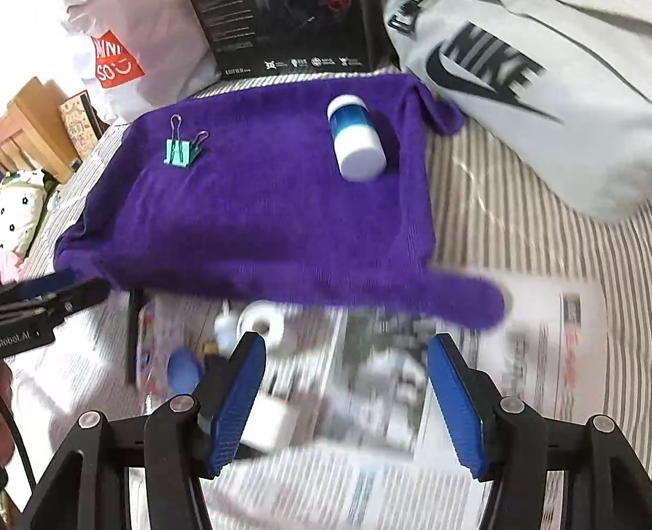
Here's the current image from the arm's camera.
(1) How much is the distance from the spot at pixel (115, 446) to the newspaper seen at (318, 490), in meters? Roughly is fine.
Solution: I get 0.13 m.
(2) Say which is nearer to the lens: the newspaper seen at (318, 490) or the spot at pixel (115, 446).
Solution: That's the spot at pixel (115, 446).
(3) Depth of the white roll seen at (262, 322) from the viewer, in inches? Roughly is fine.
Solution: Its depth is about 7 in.
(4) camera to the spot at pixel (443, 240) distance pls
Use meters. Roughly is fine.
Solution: The depth is 0.22 m.
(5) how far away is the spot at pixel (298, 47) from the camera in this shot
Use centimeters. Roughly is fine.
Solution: 33 cm from the camera.
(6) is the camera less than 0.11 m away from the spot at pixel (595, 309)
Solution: no
